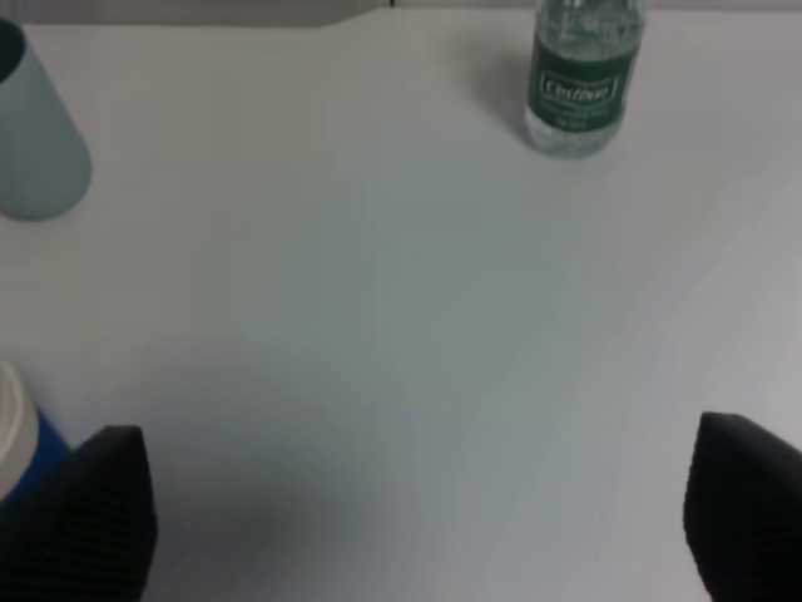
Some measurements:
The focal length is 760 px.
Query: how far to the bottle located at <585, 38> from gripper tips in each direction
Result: The hand-frame displacement from the fingertips to the bottle located at <585, 38> is 10.2 cm right, 4.5 cm up and 32.0 cm forward.
